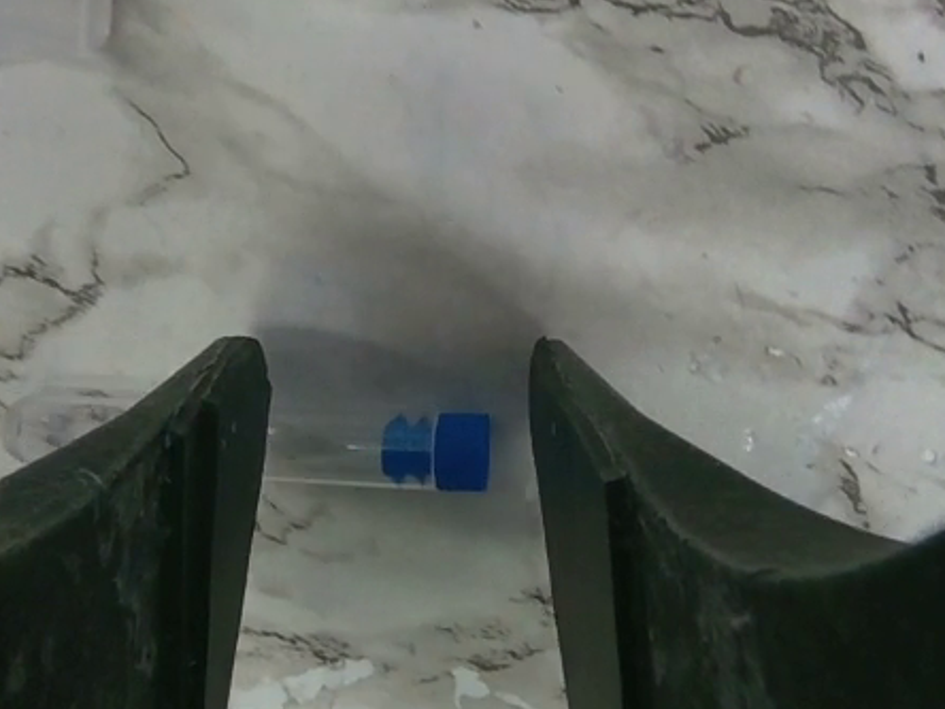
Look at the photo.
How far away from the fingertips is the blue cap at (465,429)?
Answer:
Around 1.7 centimeters to the blue cap at (465,429).
